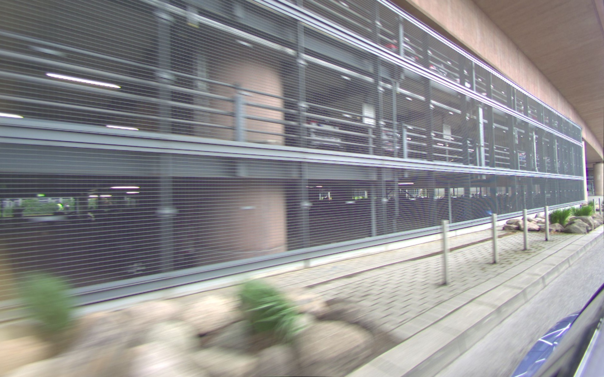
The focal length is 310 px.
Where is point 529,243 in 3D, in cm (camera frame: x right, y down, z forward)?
(578, 140, 778)

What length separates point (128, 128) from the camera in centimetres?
413

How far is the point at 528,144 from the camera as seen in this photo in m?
15.1

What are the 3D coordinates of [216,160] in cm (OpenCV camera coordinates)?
(-130, -38, 495)

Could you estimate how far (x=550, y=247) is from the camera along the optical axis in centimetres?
707

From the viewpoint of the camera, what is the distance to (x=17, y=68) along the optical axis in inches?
130

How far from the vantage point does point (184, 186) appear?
4322 mm

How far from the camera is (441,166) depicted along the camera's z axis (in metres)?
9.20

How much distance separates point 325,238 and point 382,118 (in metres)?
5.36

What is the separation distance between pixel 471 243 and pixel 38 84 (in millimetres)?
9075

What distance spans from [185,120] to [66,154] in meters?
1.57

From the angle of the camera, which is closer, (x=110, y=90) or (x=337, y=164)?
(x=110, y=90)

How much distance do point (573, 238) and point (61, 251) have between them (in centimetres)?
1551

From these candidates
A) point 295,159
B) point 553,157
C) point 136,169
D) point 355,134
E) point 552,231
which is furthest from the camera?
point 553,157

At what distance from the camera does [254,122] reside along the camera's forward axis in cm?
614

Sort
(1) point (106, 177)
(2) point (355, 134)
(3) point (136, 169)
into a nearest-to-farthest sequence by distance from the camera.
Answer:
(1) point (106, 177) < (3) point (136, 169) < (2) point (355, 134)

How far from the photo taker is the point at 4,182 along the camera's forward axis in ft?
10.4

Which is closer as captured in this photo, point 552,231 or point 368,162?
point 368,162

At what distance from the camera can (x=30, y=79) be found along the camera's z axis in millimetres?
3497

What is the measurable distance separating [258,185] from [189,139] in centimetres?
193

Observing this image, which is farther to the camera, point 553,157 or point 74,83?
point 553,157

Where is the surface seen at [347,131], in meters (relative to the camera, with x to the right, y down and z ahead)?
(1.11, -1.14, 6.95)

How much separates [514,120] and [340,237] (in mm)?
9326
